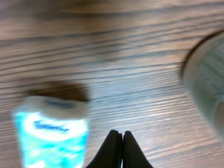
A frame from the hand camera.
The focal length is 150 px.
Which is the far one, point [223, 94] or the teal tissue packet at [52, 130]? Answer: I'd go with the teal tissue packet at [52, 130].
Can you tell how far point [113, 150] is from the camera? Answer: It's roughly 6.7 centimetres from the lens.
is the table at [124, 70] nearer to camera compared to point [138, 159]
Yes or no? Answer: No.
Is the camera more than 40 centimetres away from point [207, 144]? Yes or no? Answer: No.
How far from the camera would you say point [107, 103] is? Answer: About 14.0 centimetres.
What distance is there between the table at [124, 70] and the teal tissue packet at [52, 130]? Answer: The distance is about 7.3 centimetres.
